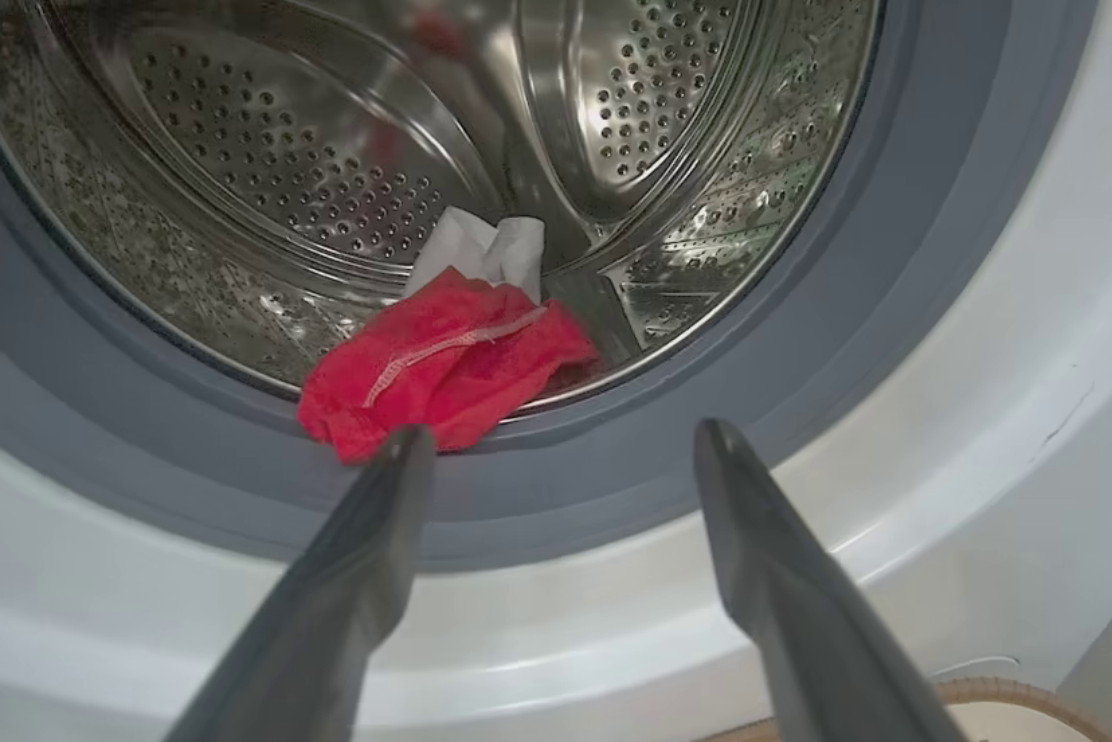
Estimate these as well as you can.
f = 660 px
In the comparison between the small white cloth and the red garment at (457, 352), the closer to the camera is the red garment.
The width across the red garment at (457, 352) works out to 7.7 cm.
